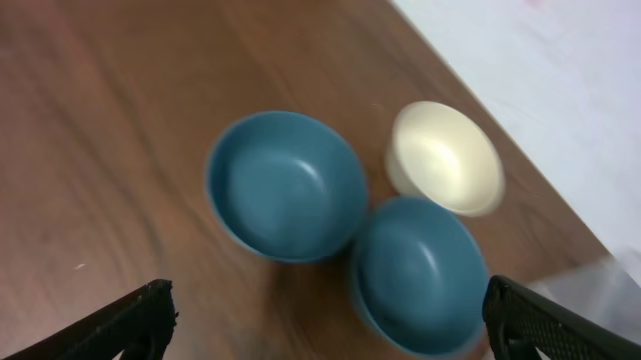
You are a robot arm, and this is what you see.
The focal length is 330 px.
### Say whether the blue-grey bowl at pixel column 285, row 185 is left of the gripper.
Yes.

### After going 0.51m forward, am I still short of the blue-grey bowl at pixel column 285, row 185?
No.

